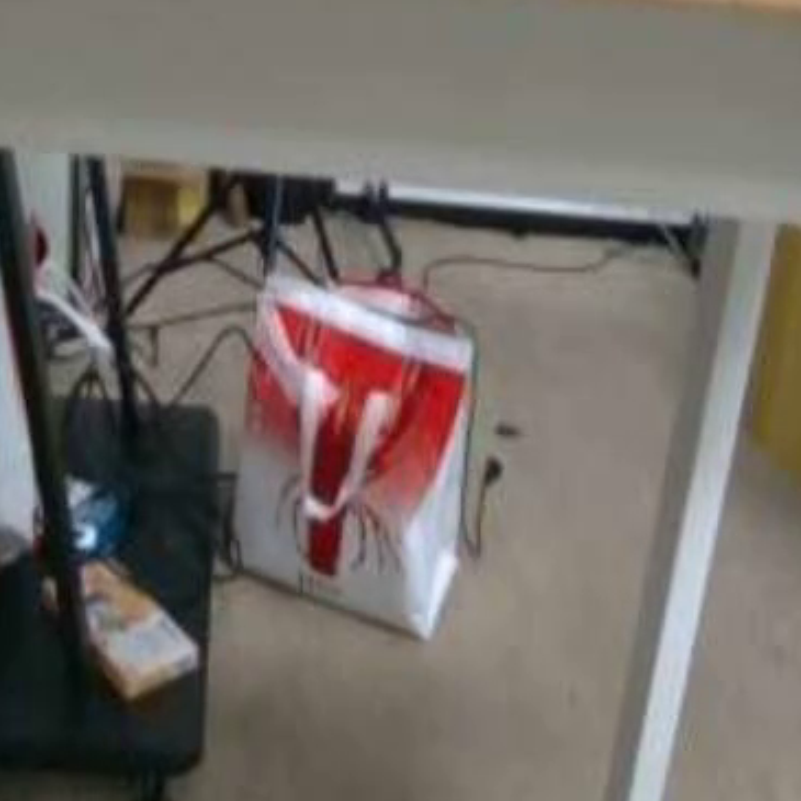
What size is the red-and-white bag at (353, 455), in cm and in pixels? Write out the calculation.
Real size ≈ 28.5 cm
Opposite edges: (244, 442), (462, 468)
Apparent size = √((462 − 244)² + (468 − 442)²) = 220 px
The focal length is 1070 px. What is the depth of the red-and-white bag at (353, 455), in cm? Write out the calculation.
Depth = focal length × real size / apparent size = 1070 × 28.5 / 220 = 138.6 cm
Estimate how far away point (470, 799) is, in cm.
115.0
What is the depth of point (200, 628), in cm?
121.9
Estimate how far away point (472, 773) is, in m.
1.19
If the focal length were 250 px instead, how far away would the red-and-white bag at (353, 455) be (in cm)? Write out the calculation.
Depth = focal length × real size / apparent size = 250 × 28.5 / 220 = 32.4 cm
